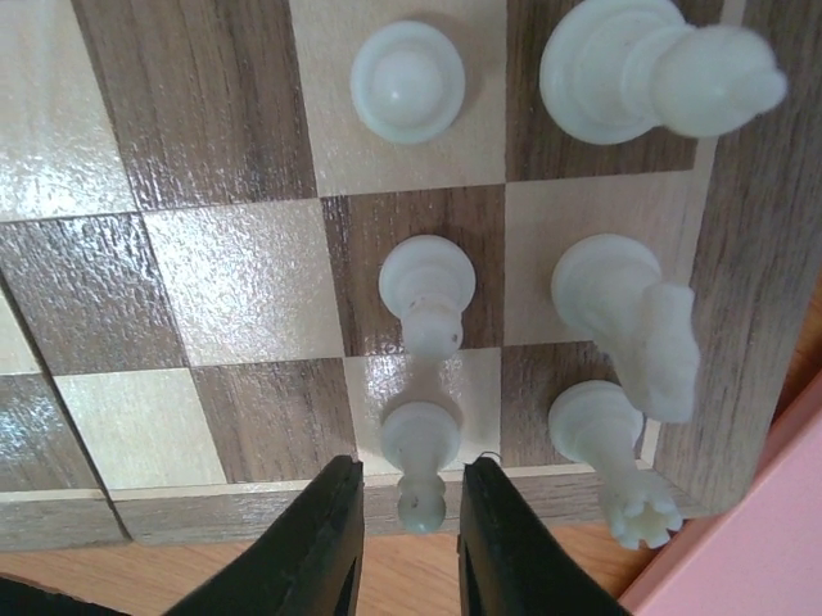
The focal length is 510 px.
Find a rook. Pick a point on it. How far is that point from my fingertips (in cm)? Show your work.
Where the fingertips would meet: at (417, 485), depth ≈ 9.5 cm
Rook: at (610, 443), depth ≈ 8.8 cm
Ahead = object depth - fingertip depth = 8.8 - 9.5 = -0.7 cm
Right of the fingertips ≈ 3.4 cm
Down from the fingertips ≈ -1.0 cm
Total distance = √(ahead² + right² + down²) = √((-0.7)² + 3.4² + (-1.0)²) = 3.6 cm
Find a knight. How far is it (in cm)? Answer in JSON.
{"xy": [636, 321], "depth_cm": 6.7}
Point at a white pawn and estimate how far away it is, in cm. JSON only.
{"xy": [420, 443], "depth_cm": 9.6}
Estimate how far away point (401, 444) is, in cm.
9.8
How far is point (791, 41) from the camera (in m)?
0.07
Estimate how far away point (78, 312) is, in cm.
9.0
